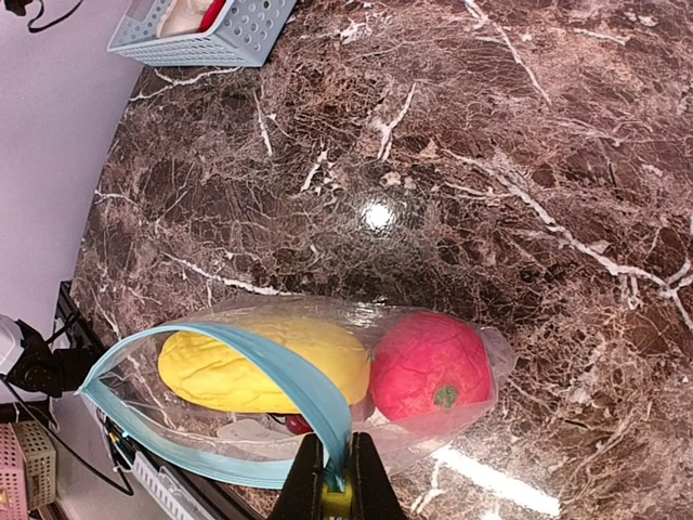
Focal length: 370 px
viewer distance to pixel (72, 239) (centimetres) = 55
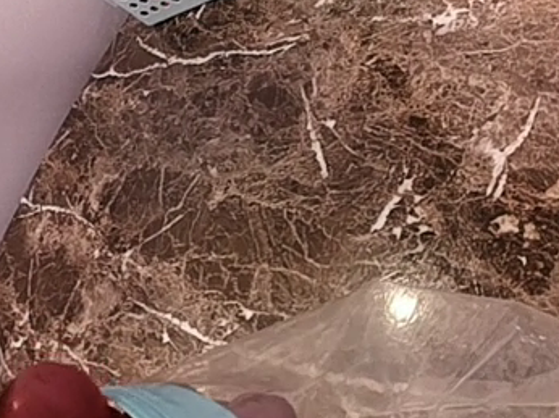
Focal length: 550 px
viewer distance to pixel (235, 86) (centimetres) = 45
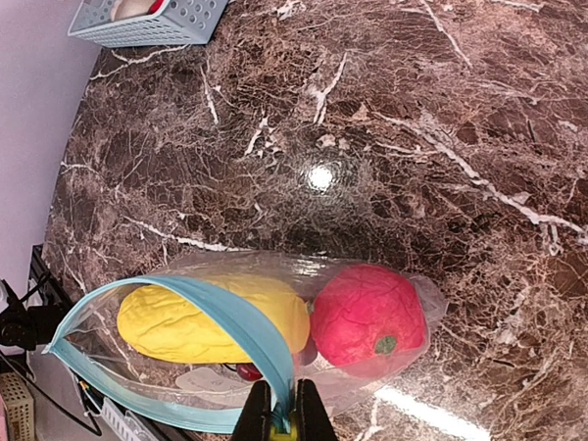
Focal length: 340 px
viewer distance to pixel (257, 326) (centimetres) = 9
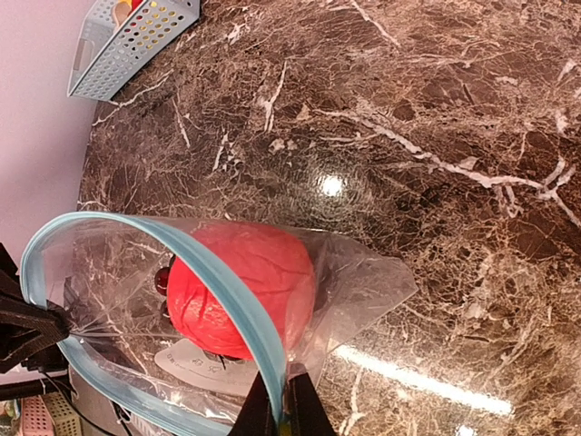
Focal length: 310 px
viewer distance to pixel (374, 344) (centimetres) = 21
